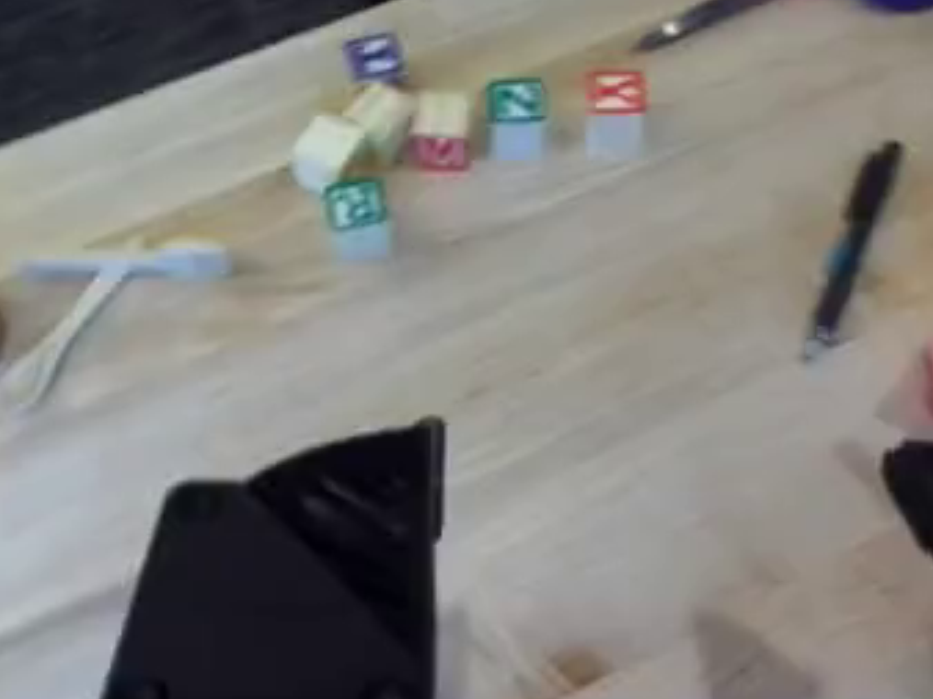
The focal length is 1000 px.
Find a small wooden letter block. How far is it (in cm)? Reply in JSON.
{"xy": [517, 100], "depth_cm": 53.2}
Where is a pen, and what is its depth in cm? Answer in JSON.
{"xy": [879, 169], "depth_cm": 52.3}
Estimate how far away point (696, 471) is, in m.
0.469
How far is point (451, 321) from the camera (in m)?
0.511
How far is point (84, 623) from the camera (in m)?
0.458
